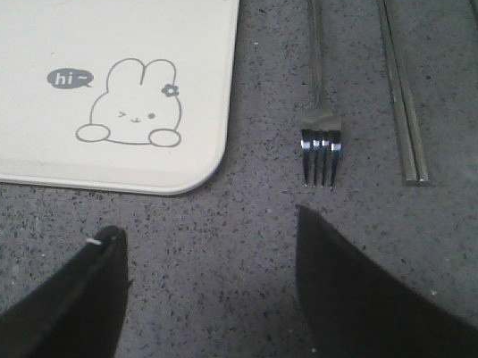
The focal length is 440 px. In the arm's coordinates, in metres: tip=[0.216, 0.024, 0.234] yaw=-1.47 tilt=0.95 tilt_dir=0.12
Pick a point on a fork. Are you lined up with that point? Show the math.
Fork: at (320, 121)
Going straight down, the gripper lands at: (226, 337)
Offset right in the picture: about 0.065 m
Offset up in the picture: about 0.124 m
Picture right, in the arm's axes = (cos(yaw), sin(yaw)) = (cos(-1.47), sin(-1.47)) = (0.101, -0.995)
Picture up, in the arm's axes = (-sin(yaw), cos(yaw)) = (0.995, 0.101)
Move = offset right * picture right + offset up * picture up = 0.065 * (0.101, -0.995) + 0.124 * (0.995, 0.101) = (0.130, -0.052) m
New position = tip + move = (0.216, 0.024) + (0.130, -0.052) = (0.346, -0.028) m
Distance to move = sqrt(0.130^2 + (-0.052)^2) = 0.140 m
Lined up (within 0.02 m)? 0.140 >= 0.02, so no
